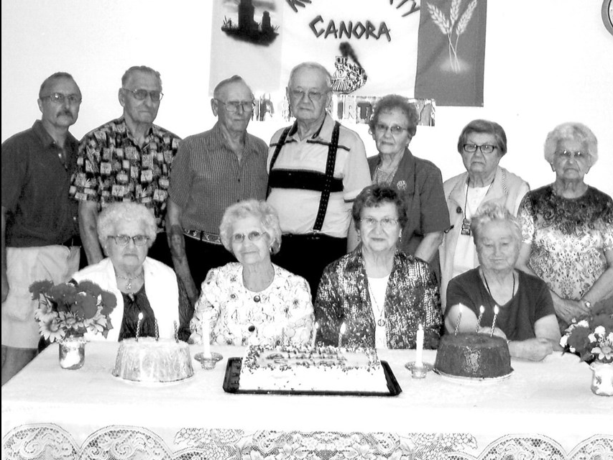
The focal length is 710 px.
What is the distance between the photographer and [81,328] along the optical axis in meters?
2.28

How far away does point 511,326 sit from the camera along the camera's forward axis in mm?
2826

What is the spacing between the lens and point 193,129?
4321mm

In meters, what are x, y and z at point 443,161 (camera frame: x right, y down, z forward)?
(0.84, -0.42, 4.33)

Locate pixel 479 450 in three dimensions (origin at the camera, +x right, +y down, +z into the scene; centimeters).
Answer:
(46, 59, 188)

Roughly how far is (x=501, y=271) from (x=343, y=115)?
1745mm

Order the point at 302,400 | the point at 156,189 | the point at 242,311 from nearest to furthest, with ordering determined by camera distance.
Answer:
the point at 302,400 < the point at 242,311 < the point at 156,189

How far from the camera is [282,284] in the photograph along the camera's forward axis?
293 cm

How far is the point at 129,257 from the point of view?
301 centimetres

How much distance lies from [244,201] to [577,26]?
2529mm

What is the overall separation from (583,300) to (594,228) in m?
0.36

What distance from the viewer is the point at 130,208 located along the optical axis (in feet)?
10.1

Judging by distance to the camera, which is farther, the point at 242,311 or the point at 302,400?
the point at 242,311

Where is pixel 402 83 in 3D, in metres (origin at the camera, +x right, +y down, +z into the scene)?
(0.58, -0.89, 4.26)

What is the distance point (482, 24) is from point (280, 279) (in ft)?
7.48

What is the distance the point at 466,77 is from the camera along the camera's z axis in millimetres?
4262

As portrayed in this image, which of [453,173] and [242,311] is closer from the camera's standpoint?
[242,311]

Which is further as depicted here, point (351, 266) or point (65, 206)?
point (65, 206)

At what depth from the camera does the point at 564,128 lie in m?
3.68

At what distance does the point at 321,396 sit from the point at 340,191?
5.66ft

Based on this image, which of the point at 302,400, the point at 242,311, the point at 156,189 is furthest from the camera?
the point at 156,189

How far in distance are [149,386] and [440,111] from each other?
2825 millimetres

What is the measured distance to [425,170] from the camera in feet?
12.2
